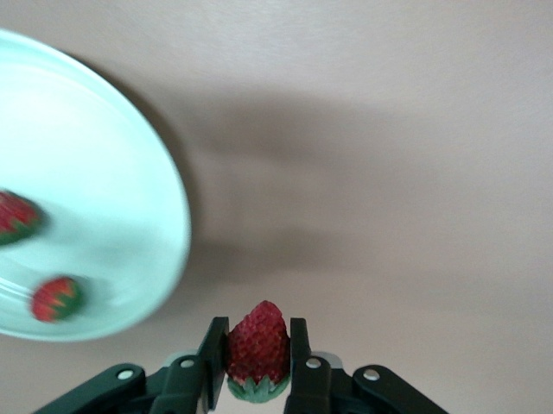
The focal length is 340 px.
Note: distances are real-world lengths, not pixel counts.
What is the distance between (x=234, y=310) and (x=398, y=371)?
0.525 ft

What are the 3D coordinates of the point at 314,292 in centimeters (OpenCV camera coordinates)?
(2.7, 6.4, 26.1)

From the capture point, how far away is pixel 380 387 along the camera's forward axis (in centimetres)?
10.2

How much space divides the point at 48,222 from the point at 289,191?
16.4cm

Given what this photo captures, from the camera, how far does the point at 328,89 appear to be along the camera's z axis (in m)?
0.203

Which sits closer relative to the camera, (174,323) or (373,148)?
(373,148)

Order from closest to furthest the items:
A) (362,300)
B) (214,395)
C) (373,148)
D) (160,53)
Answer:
(214,395) < (160,53) < (373,148) < (362,300)

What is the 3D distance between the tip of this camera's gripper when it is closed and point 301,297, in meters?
0.102

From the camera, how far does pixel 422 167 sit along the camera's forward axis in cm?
22.5

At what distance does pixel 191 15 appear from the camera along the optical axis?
0.185m

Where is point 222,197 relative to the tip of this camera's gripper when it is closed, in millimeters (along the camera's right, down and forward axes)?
(-28, -71, 64)

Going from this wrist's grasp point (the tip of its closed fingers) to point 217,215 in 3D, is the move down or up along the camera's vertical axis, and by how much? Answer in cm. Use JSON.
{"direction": "up", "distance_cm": 5.9}

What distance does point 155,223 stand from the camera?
0.722 feet

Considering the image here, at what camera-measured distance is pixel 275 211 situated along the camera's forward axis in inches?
9.18

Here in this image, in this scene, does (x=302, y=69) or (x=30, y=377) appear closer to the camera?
(x=302, y=69)

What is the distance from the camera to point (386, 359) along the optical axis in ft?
0.956

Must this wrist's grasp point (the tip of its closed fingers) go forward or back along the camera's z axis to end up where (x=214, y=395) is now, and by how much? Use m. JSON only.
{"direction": "back", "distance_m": 0.036}

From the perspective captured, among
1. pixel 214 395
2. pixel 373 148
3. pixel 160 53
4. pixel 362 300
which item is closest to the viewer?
pixel 214 395

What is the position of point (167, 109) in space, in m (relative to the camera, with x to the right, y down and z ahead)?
(-0.069, -0.062, 0.204)

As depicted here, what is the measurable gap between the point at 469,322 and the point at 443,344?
30mm

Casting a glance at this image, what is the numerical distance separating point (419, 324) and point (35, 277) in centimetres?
29.8

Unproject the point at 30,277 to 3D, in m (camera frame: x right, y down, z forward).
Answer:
(-0.178, 0.048, 0.237)

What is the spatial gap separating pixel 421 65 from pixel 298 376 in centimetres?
18.6

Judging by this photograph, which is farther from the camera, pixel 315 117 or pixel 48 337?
pixel 48 337

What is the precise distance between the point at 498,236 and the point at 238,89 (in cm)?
21.5

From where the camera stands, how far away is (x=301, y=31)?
19.1 cm

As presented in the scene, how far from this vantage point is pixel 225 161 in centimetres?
21.8
